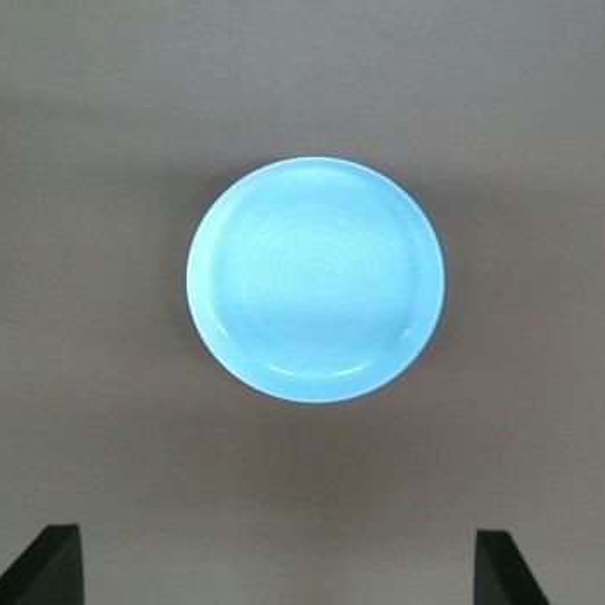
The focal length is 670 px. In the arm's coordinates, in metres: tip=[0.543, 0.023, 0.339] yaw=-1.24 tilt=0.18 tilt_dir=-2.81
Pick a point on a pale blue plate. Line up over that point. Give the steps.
Pale blue plate: at (315, 265)
Going straight down, the gripper lands at: (309, 246)
Offset right in the image: about 0.004 m
Offset up in the image: about -0.015 m
Image right, in the arm's axes = (cos(yaw), sin(yaw)) = (cos(-1.24), sin(-1.24)) = (0.325, -0.946)
Image up, in the arm's axes = (-sin(yaw), cos(yaw)) = (0.946, 0.325)
Move = offset right * image right + offset up * image up = 0.004 * (0.325, -0.946) + (-0.015) * (0.946, 0.325) = (-0.013, -0.009) m
Target = tip + move = (0.543, 0.023) + (-0.013, -0.009) = (0.530, 0.014) m
Length of the move = sqrt((-0.013)^2 + (-0.009)^2) = 0.016 m
Lined up before moving (within 0.02 m)? 0.016 < 0.02, so yes
